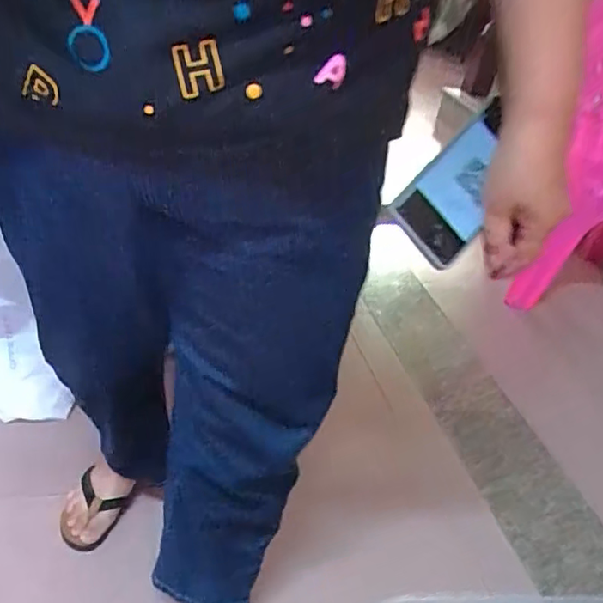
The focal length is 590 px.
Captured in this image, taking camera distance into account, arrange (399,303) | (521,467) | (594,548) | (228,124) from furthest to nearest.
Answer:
(399,303) > (521,467) > (594,548) > (228,124)

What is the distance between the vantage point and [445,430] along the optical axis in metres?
1.441

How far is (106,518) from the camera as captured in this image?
3.215 ft

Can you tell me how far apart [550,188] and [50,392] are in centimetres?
100.0

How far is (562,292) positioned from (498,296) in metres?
0.195

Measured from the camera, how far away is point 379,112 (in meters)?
0.554

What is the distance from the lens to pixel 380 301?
1.824 m

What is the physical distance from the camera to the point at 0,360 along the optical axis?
3.691 ft

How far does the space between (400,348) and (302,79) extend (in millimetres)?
1303

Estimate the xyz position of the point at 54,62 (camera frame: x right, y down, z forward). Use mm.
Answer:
(-179, -172, 432)

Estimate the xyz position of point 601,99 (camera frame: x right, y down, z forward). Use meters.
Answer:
(0.956, -0.640, 2.052)

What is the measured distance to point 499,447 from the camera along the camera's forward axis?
138.3 cm

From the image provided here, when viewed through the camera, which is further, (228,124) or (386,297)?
(386,297)

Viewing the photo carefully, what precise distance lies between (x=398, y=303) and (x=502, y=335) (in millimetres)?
364

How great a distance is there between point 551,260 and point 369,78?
148.3cm

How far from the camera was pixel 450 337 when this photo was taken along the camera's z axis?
5.645 ft

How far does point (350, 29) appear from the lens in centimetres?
43.9

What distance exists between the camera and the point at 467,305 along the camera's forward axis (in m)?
2.034

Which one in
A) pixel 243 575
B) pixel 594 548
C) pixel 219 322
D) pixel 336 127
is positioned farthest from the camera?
pixel 594 548

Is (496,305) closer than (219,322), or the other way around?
(219,322)

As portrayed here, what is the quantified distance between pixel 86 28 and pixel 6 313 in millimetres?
843

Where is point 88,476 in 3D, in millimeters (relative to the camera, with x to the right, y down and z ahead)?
(-395, 323, 1045)
